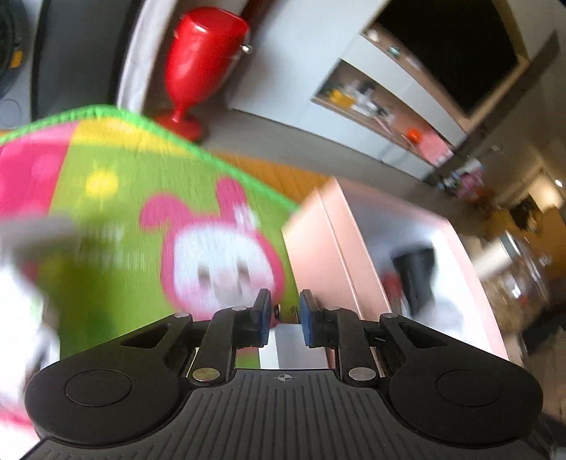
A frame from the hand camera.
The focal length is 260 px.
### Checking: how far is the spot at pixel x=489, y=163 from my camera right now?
Depth: 281.0 centimeters.

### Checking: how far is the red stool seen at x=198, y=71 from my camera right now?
Depth: 75.6 centimeters.

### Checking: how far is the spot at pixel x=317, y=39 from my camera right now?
Depth: 115.3 centimeters.

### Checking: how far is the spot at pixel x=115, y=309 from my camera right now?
Depth: 11.9 centimeters.

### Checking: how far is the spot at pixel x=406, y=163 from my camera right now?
Depth: 227.2 centimeters.

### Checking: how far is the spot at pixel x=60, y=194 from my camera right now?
Depth: 13.0 centimeters.

